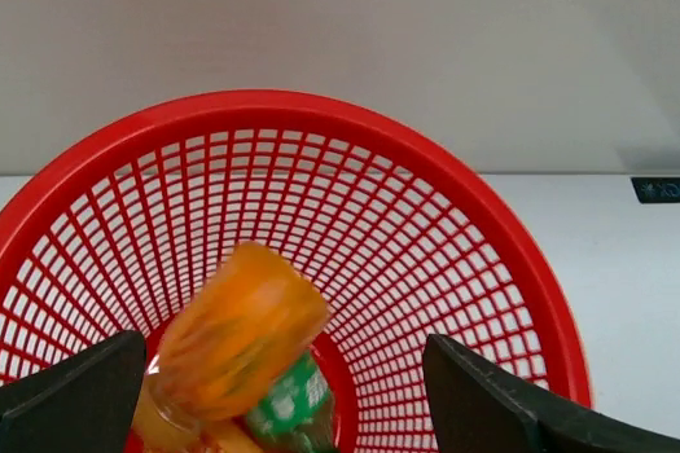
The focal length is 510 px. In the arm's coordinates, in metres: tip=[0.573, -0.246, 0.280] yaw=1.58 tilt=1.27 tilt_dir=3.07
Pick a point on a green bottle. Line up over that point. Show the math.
Green bottle: pixel (290, 421)
Spot straight below the gripper: (212, 422)
Offset right in the image ~ 0.052 m
Offset up in the image ~ 0.003 m
Image right, in the arm's axes = (cos(yaw), sin(yaw)) = (cos(1.58), sin(1.58)) = (-0.009, 1.000)
Image up, in the arm's axes = (-sin(yaw), cos(yaw)) = (-1.000, -0.009)
Move = offset right * image right + offset up * image up = 0.052 * (-0.009, 1.000) + 0.003 * (-1.000, -0.009) = (-0.003, 0.052) m
Goal = tip + move = (0.573, -0.246) + (-0.003, 0.052) = (0.570, -0.194) m
Length of the move = sqrt((-0.003)**2 + 0.052**2) = 0.052 m
Lined up before the move (within 0.02 m)? 0.052 >= 0.02, so no
